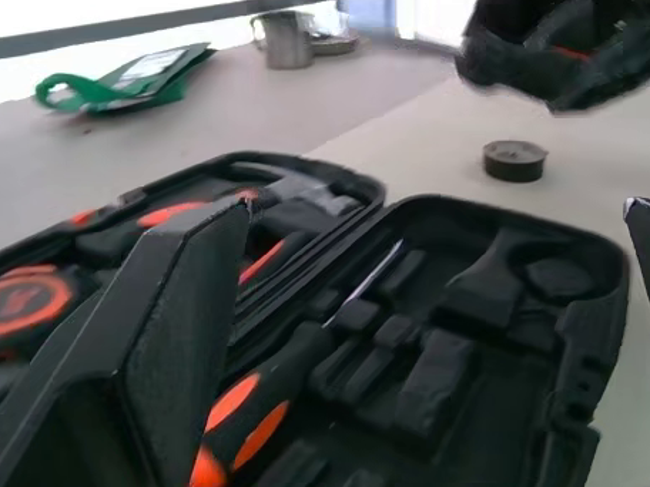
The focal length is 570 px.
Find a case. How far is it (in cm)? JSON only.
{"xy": [459, 385], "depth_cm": 22.1}
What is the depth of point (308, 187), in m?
0.375
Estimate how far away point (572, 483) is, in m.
0.176
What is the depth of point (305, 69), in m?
0.772
